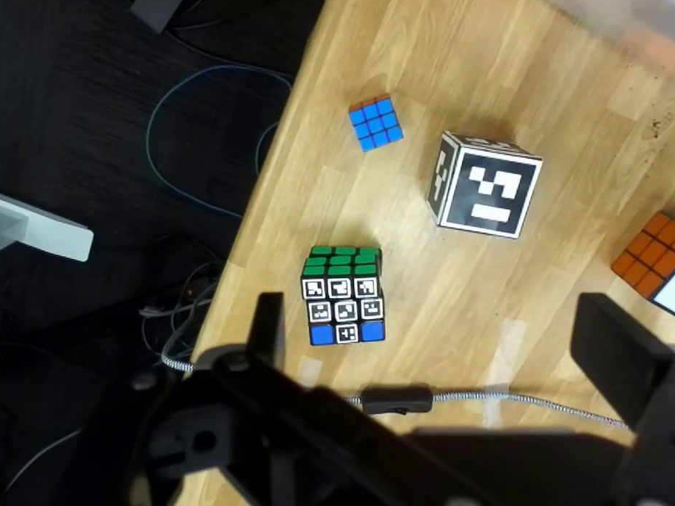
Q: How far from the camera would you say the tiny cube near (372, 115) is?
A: 35.5 centimeters
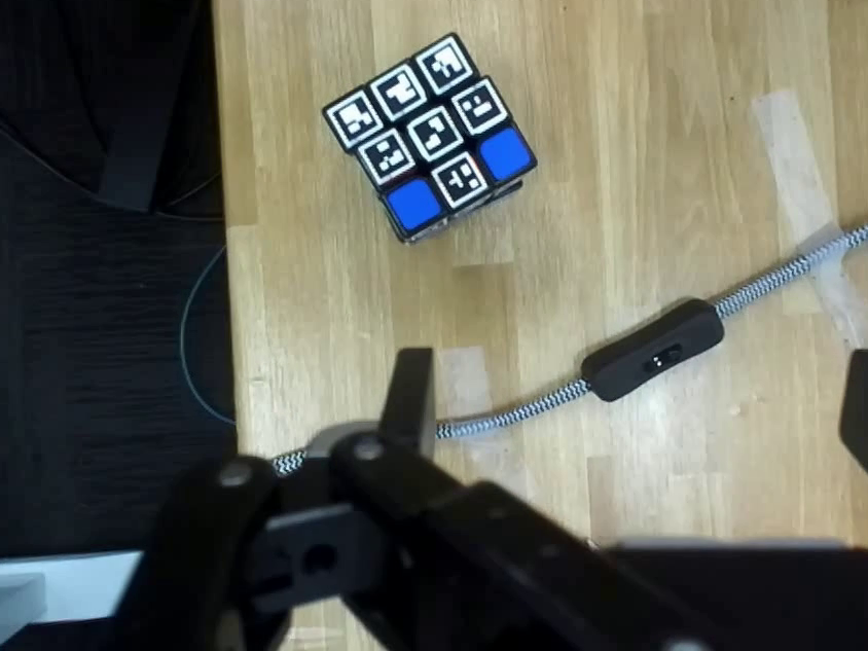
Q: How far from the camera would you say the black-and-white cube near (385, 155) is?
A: 26.1 centimeters
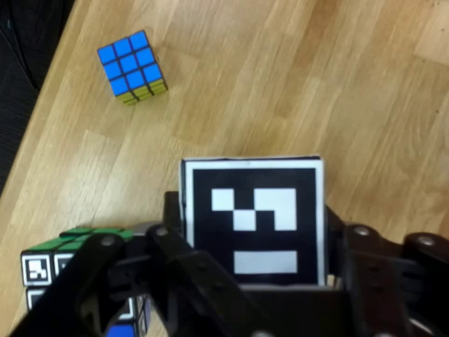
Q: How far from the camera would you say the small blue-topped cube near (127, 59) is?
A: 18.5 centimeters
